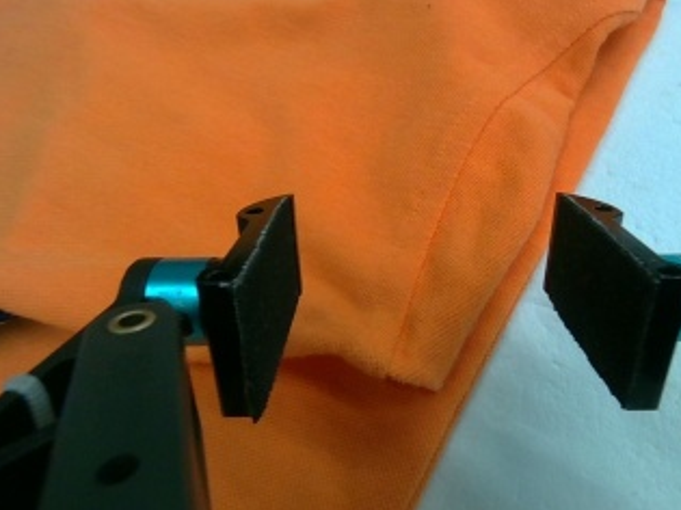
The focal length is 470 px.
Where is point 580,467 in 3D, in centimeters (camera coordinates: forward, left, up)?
(9.9, -5.3, -4.7)

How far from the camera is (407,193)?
0.129 m

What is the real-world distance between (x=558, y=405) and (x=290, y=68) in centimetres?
14.4

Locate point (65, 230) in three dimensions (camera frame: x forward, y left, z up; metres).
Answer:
(0.148, 0.081, 0.007)

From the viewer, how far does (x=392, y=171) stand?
138 mm

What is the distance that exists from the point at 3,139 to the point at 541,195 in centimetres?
18.6

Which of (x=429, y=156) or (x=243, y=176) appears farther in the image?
(x=243, y=176)

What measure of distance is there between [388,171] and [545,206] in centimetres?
4.7

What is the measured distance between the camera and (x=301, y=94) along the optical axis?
0.170 m

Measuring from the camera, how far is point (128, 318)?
74 mm

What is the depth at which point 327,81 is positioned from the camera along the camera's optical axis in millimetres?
170

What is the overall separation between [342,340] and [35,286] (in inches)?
2.99

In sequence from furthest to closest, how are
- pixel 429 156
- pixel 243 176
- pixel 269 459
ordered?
pixel 243 176 > pixel 429 156 > pixel 269 459

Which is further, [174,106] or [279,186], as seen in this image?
[174,106]

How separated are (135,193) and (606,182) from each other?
151 mm

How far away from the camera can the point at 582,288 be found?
0.285 ft

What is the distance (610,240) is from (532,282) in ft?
0.132

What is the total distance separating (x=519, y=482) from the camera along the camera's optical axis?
99 mm

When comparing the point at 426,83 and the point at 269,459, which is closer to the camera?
the point at 269,459

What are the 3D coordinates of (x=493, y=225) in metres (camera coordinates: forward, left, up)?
(0.114, -0.038, 0.007)

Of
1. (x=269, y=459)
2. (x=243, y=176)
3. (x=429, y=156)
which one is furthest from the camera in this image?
(x=243, y=176)

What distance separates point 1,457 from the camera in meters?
0.060

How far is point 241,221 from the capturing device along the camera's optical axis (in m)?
0.097
